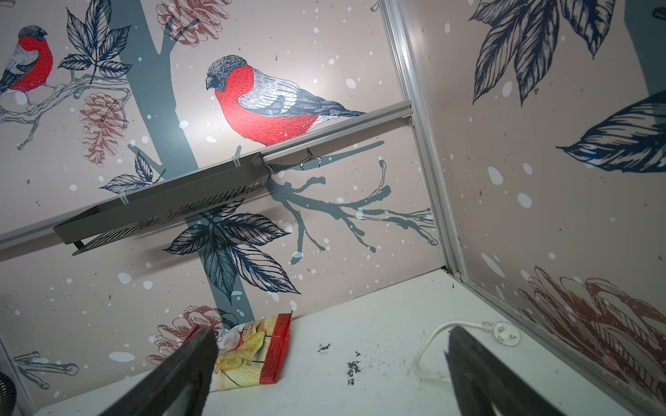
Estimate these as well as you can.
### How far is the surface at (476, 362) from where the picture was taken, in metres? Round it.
about 0.08 metres

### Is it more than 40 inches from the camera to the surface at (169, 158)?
no

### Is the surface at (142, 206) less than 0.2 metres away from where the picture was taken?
no

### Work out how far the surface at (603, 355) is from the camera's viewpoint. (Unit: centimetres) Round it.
about 32 centimetres

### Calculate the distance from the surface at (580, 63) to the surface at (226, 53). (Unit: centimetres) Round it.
about 67 centimetres

